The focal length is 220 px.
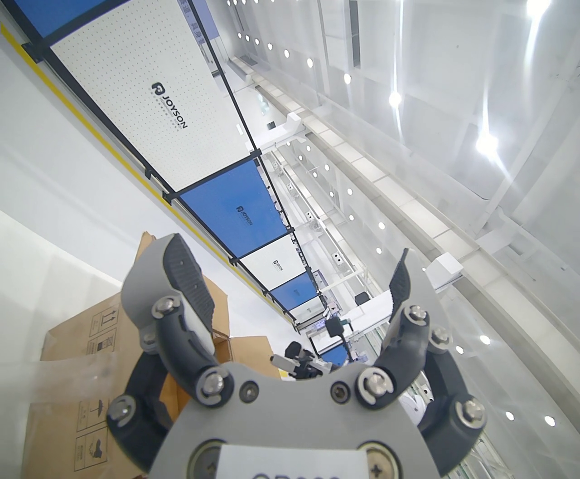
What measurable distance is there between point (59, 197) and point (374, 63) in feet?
21.279

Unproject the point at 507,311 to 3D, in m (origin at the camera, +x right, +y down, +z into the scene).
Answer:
(4.262, 1.461, 4.086)

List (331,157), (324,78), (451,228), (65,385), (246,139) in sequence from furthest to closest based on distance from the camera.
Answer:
(331,157) > (324,78) > (451,228) > (246,139) > (65,385)

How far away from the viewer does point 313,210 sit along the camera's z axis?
8.416m

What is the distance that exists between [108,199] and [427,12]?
5.889 m

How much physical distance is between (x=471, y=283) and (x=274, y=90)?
378.42 inches

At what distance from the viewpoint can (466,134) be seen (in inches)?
168.16

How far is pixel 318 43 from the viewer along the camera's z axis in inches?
234.99

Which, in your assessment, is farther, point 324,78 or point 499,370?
point 324,78

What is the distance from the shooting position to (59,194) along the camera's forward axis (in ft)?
3.696

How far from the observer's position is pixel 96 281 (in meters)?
0.442

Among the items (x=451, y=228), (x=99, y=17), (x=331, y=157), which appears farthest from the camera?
(x=331, y=157)

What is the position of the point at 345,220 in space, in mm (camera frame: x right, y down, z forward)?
(2032, -770, 8773)

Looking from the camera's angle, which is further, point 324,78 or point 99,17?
point 324,78

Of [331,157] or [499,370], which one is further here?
[331,157]

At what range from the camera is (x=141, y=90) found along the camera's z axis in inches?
65.82

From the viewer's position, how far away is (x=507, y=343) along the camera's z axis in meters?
4.473

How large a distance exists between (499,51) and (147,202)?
5.555m

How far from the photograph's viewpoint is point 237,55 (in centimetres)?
933.3

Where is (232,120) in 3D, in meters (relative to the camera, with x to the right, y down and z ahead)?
(-0.610, -1.144, 2.056)

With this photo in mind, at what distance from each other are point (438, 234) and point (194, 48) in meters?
5.912

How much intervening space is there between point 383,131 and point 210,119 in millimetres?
5554

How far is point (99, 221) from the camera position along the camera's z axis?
132.7 centimetres
